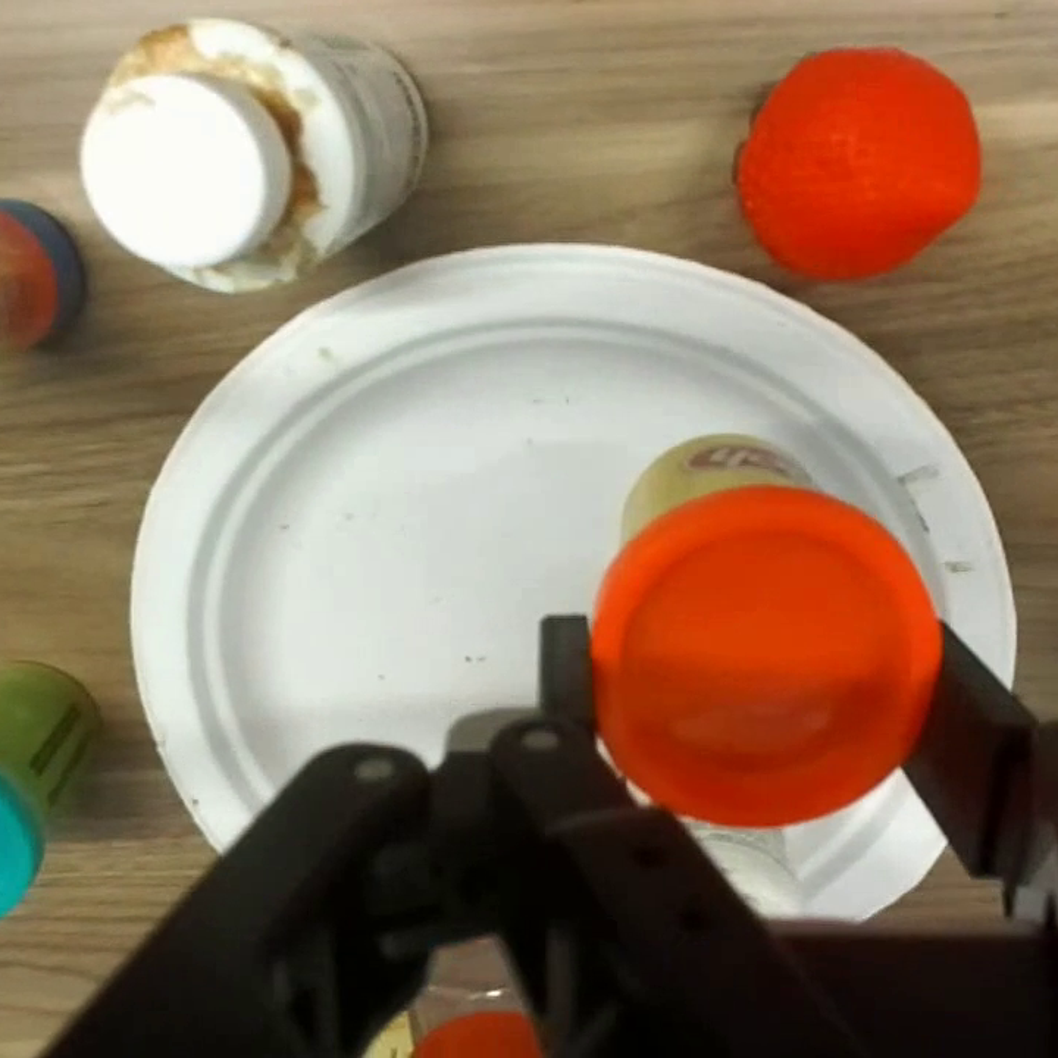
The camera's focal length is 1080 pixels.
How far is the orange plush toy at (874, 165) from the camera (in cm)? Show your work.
Actual span ≈ 4.5 cm
Endpoints: (736, 165), (980, 165)
Span in the image = 980 − 736 = 244 px
Depth = focal length × actual span ÷ span in the image = 1080 × 4.5 ÷ 244 = 19.9 cm
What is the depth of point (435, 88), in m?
0.236
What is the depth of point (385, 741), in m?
0.303
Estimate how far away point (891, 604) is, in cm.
14.5
